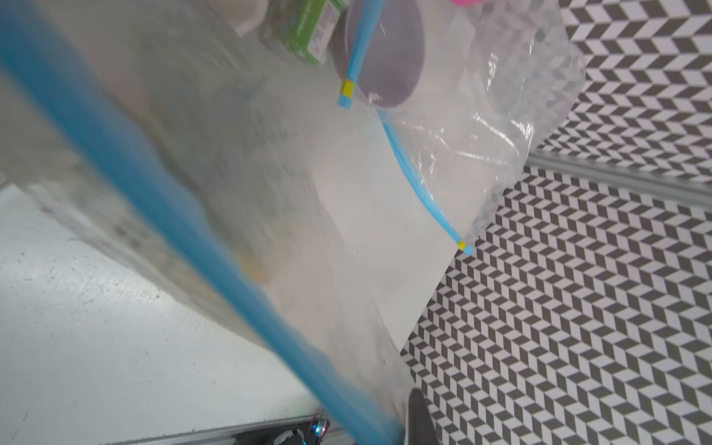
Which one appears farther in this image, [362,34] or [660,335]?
[660,335]

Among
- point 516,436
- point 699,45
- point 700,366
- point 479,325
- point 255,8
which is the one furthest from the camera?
point 479,325

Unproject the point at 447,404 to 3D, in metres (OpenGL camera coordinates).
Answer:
(0.225, -0.415, -0.660)

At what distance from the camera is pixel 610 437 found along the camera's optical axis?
1.514 ft

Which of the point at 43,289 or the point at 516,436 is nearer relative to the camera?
the point at 43,289

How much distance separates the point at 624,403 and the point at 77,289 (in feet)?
2.634

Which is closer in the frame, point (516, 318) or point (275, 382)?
point (275, 382)

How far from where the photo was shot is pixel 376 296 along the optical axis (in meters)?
0.554

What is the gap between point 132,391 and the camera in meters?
0.334

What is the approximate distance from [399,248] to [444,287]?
0.973 feet

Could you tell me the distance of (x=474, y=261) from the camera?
0.732 meters

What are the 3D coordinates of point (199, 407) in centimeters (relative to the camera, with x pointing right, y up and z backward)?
(-21.2, -23.7, -39.5)

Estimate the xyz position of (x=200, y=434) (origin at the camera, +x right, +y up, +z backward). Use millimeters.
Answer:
(-220, -283, -410)

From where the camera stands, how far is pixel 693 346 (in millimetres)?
436

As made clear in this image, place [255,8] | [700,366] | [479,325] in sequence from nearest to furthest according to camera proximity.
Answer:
[255,8] < [700,366] < [479,325]

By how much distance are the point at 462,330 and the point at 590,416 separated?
280 mm

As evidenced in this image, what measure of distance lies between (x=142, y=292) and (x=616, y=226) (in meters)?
0.817

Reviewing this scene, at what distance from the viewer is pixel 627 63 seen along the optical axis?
38.8 centimetres

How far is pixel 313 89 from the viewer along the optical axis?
33.6cm

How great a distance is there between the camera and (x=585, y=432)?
485 millimetres

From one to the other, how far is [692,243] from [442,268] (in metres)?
0.463

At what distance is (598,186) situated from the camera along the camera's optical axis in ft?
1.981

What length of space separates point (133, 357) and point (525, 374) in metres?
0.683
